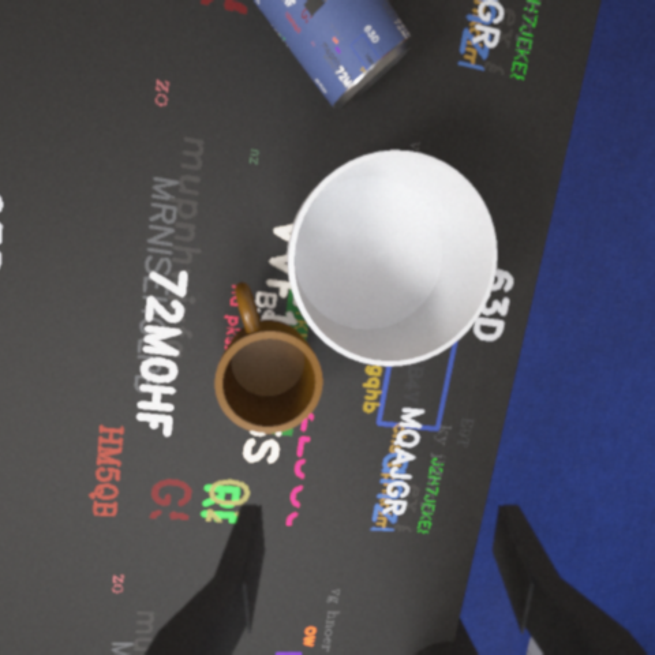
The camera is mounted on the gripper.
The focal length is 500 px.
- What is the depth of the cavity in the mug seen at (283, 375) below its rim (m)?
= 0.056
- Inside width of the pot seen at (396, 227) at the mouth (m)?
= 0.129
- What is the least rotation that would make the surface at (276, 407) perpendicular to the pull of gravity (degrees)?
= 87
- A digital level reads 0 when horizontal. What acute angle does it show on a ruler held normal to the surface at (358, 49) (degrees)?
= 74
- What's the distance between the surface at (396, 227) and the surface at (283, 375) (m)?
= 0.147
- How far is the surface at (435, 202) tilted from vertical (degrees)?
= 8
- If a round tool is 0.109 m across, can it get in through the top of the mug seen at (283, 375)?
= no
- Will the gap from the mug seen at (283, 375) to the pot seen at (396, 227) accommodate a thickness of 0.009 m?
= yes
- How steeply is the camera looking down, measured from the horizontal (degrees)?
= 76
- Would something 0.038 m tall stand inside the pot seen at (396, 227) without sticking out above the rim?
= yes
